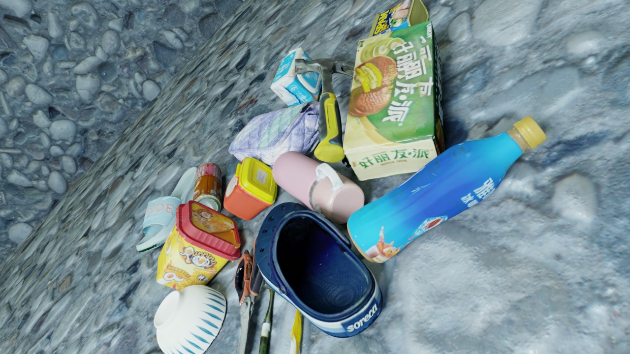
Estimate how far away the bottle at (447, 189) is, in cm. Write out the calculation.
Edges: (355, 246), (538, 124)
True size across the view ~ 23.3 cm
Size in pixels = sqrt((538 - 355)**2 + (246 - 124)**2) = 220 px
Focal length ~ 450 px
Distance from the camera = focal length * true size / size in pixels = 450 * 23.3 / 220 = 47.7 cm
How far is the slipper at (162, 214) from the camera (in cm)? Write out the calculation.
Edges: (190, 167), (140, 251)
True size across the view ~ 22.8 cm
Size in pixels = sqrt((190 - 140)**2 + (251 - 167)**2) = 98 px
Distance from the camera = focal length * true size / size in pixels = 450 * 22.8 / 98 = 104.7 cm
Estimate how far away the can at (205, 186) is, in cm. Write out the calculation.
Edges: (209, 162), (208, 206)
True size across the view ~ 9.5 cm
Size in pixels = sqrt((209 - 208)**2 + (206 - 162)**2) = 44 px
Distance from the camera = focal length * true size / size in pixels = 450 * 9.5 / 44 = 97.2 cm
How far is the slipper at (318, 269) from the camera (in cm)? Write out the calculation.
Edges: (264, 219), (377, 317)
True size across the view ~ 18.0 cm
Size in pixels = sqrt((377 - 264)**2 + (317 - 219)**2) = 150 px
Distance from the camera = focal length * true size / size in pixels = 450 * 18.0 / 150 = 54.0 cm
